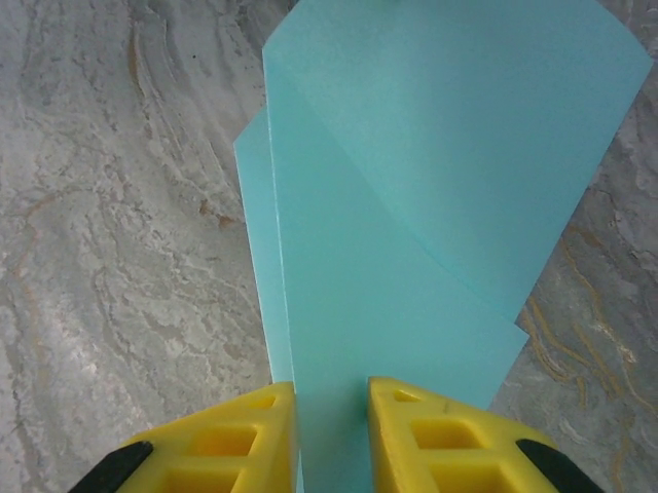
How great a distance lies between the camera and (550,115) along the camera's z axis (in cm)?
12.8

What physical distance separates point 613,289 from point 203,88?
141mm

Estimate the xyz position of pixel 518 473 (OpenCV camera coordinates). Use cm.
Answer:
(2.6, 3.2, 5.6)

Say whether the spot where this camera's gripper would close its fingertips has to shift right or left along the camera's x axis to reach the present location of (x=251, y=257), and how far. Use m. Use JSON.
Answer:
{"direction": "left", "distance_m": 0.024}

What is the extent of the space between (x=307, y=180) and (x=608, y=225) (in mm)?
93

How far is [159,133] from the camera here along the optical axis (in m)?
0.126

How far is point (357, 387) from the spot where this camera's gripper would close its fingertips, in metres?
0.010

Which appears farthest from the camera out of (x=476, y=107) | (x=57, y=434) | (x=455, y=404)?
(x=476, y=107)

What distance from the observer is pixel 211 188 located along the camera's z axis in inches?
4.81

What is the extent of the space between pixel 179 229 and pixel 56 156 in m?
0.046

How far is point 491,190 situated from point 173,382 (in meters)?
0.109

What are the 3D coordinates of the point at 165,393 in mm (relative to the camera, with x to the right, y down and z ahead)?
(-45, 40, 109)

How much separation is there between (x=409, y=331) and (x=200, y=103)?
9.6 cm

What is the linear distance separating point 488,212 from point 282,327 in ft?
0.233

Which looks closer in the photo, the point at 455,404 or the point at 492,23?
the point at 455,404

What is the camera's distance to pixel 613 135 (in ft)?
0.420

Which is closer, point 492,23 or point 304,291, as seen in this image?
point 304,291

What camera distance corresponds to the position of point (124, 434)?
0.107 meters

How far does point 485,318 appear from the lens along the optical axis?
115 millimetres

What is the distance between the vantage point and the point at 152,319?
113mm

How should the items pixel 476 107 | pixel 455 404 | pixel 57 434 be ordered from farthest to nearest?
1. pixel 476 107
2. pixel 57 434
3. pixel 455 404

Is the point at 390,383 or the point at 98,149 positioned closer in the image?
the point at 390,383

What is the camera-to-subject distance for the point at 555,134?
0.127 metres

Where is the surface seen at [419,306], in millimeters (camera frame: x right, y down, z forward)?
(25, 17, 114)

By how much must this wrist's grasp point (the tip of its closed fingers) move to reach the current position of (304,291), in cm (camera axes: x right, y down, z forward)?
(-0.8, -2.4, 1.5)

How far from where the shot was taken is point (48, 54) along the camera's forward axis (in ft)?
0.429

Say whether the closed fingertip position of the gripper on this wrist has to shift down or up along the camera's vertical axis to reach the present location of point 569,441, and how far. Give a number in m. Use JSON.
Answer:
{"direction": "down", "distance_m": 0.018}
